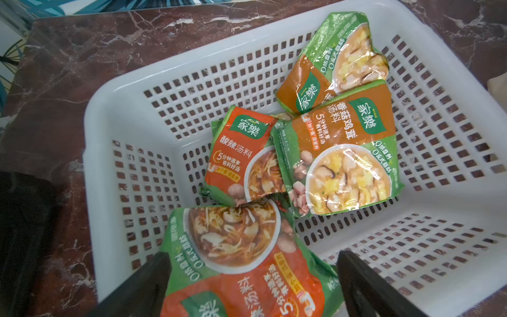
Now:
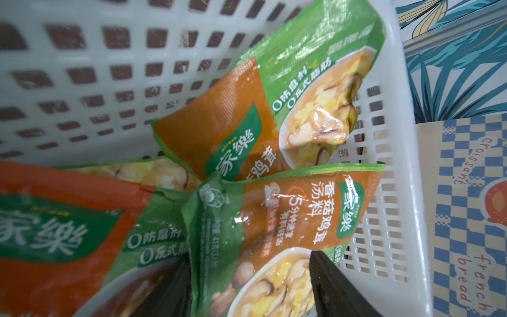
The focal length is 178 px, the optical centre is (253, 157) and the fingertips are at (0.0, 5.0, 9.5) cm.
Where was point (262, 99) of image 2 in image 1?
[314, 68]
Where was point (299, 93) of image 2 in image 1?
[334, 60]
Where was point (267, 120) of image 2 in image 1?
[321, 78]
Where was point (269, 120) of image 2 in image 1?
[322, 77]
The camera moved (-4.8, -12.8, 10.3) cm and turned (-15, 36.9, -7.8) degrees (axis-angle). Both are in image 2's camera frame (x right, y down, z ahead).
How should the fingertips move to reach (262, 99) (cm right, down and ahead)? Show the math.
Match in image 1: (314, 68)
Lens distortion: small, but non-square pixels can throw off triangulation
Depth: about 8.8 cm
Right of the camera: about 0.5 cm
Down from the camera: about -2.7 cm
Offset = (right, down, depth) - fingertips = (0.5, -2.7, 8.8) - (0.0, 5.0, 9.5) = (0.5, -7.7, -0.7) cm
Between the fingers? no
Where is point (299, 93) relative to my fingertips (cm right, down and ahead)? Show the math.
Match in image 1: (334, 60)
Lens distortion: small, but non-square pixels can throw off triangulation
Depth: about 9.9 cm
Right of the camera: about 2.6 cm
Down from the camera: about -3.3 cm
Offset = (right, down, depth) - fingertips = (2.6, -3.3, 9.9) - (0.0, 5.0, 9.5) = (2.6, -8.3, 0.4) cm
Between the fingers? no
